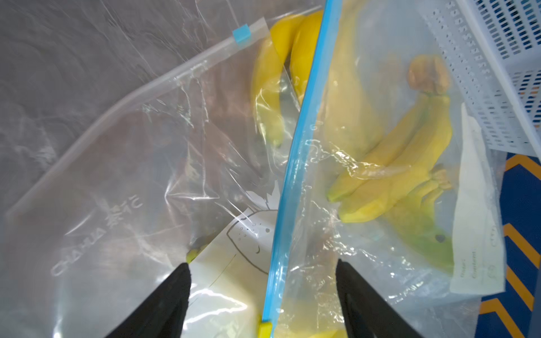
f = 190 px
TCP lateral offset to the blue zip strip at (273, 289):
Right: 5 mm
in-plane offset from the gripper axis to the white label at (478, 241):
Right: 169 mm, down: 30 mm
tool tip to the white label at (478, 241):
178 mm
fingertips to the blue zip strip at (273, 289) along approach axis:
18 mm
